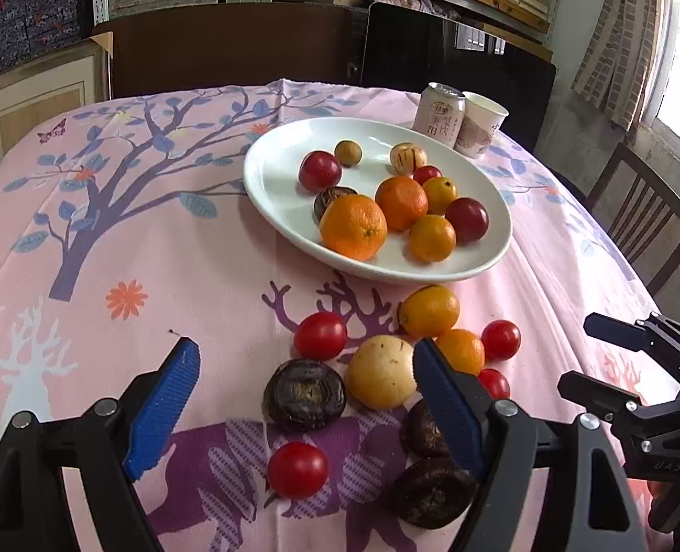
(1) Let me know the depth of the white plate at column 278, row 187. In cm, please. Digits only.
Solution: 28.1
(2) In this picture, how far from the camera is the spot at column 233, row 465, in cm? Digits only.
Solution: 14.2
(3) Figure out whether the drink can at column 438, row 116 or the spot at column 362, row 242 is nearer the camera.
Solution: spot at column 362, row 242
(4) depth of the dark red plum at column 467, row 219
In cm, please. Digits only.
Solution: 25.4
(5) Work out how far the yellow round fruit at column 381, row 373 is from the camera's viewpoint. In cm, please. Digits only.
Solution: 16.1
(6) As seen in the photo, which lies farther from the camera: the spot at column 389, row 222 or the paper cup at column 483, row 130?
Solution: paper cup at column 483, row 130
(7) Compute the depth of the spot at column 212, row 250 in camera coordinates. In cm, please. Digits only.
Solution: 22.9
(8) What's the spatial distance between the dark red plum at column 467, row 219 and the yellow round fruit at column 381, row 373, in cm? Digits only.
Solution: 15.9
